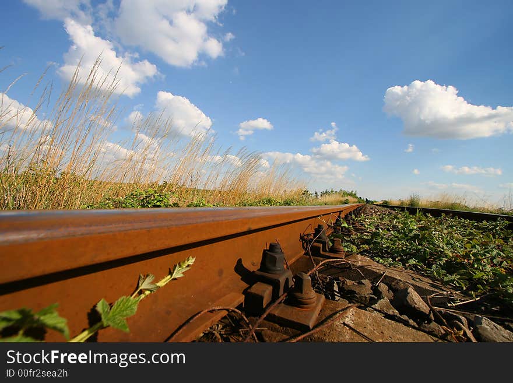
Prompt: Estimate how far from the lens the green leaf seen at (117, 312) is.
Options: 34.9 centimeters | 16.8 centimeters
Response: 34.9 centimeters

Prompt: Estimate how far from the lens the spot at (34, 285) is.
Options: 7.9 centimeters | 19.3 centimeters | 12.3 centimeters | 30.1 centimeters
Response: 30.1 centimeters

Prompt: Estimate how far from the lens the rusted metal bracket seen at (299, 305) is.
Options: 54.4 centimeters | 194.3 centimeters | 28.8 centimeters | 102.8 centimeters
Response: 54.4 centimeters

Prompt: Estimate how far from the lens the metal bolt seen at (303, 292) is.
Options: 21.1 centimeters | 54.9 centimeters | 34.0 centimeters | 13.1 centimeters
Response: 54.9 centimeters

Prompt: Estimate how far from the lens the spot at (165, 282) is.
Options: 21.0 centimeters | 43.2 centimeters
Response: 43.2 centimeters

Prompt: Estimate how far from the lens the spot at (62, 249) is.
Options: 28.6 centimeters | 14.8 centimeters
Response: 28.6 centimeters

